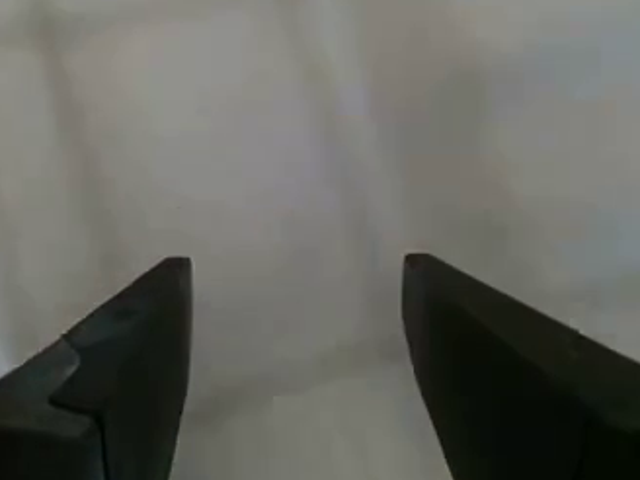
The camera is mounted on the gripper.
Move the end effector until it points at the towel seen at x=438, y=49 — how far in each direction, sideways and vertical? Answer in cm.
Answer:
Right: 3.0 centimetres and up: 3.7 centimetres.
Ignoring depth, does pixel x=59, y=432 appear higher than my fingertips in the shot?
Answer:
No.
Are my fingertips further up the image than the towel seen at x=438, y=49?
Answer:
No.
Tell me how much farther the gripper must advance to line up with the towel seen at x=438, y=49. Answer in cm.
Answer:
3.4 centimetres.
